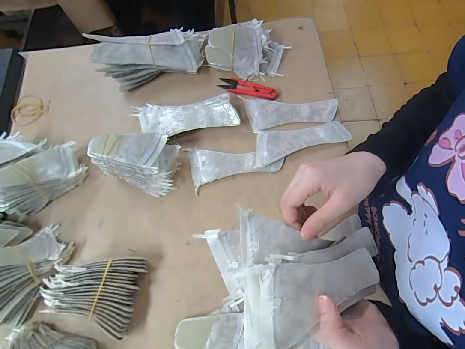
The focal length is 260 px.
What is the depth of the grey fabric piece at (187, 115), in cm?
46.5
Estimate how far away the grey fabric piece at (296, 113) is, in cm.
47.4
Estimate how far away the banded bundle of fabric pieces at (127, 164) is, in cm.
41.3
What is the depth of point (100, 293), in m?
0.32
